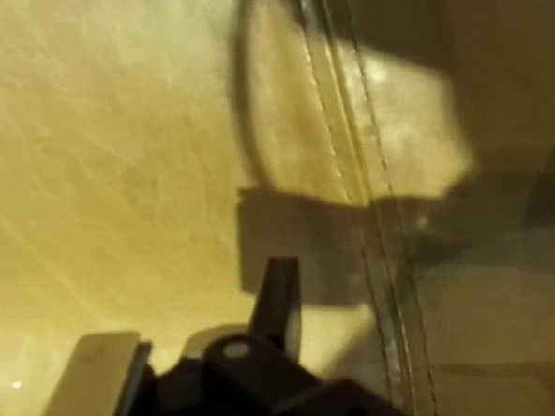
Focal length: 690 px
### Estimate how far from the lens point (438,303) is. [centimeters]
18.0 cm

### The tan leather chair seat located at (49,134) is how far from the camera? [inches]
7.6 in

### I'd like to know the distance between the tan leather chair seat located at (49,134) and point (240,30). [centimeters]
6.1 cm

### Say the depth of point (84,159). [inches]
7.6 in

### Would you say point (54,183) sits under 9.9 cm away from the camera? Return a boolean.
false

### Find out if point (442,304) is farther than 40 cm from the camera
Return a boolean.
false

